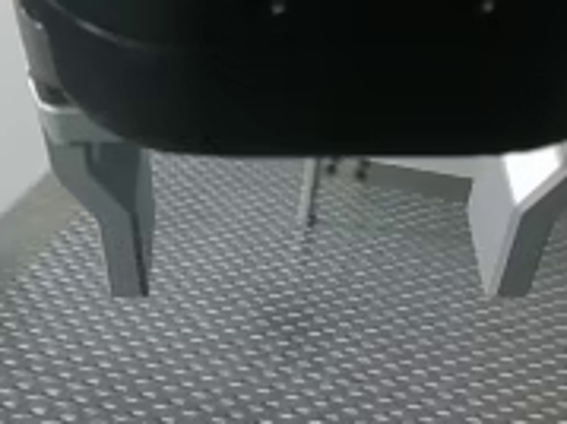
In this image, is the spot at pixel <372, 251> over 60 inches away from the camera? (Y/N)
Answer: N
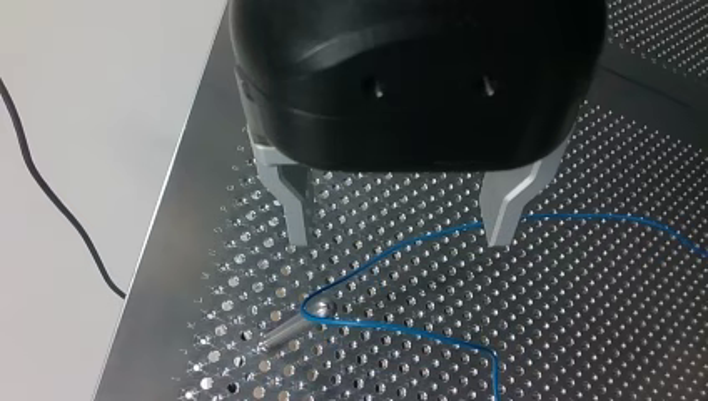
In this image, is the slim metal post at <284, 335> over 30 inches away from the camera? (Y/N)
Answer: N
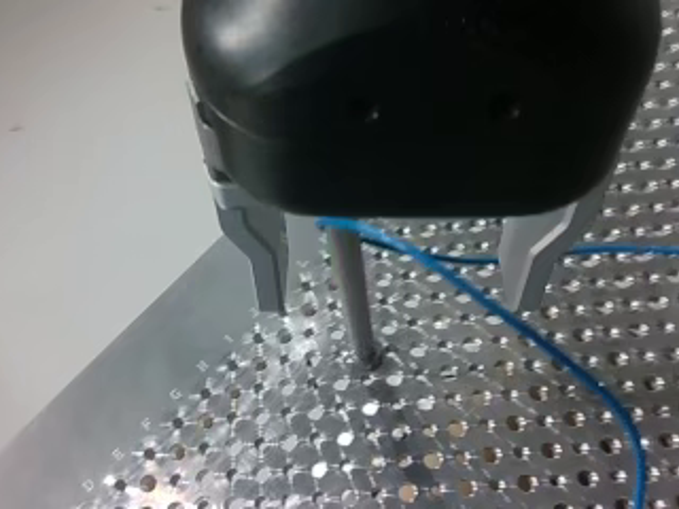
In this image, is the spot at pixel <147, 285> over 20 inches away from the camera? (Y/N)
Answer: Y
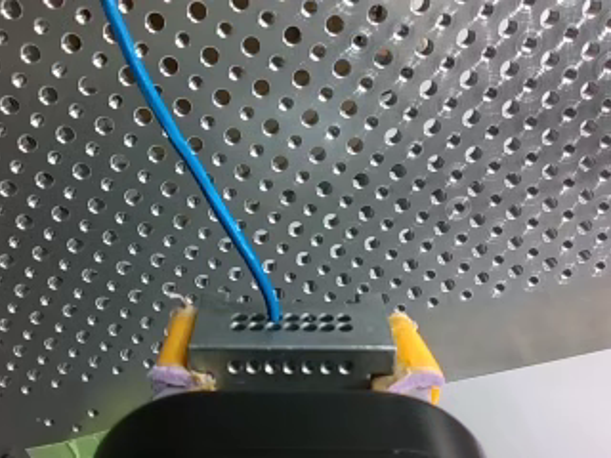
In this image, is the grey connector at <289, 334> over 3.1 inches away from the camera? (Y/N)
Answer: Y
